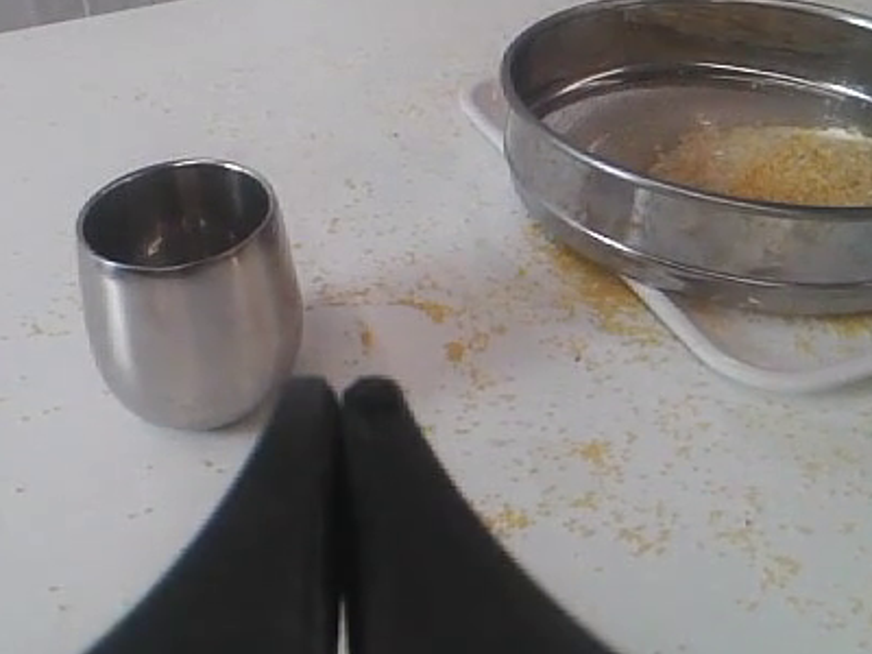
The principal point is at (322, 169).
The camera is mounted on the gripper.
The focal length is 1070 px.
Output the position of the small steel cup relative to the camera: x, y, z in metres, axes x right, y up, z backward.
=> (-0.042, -0.035, -0.332)
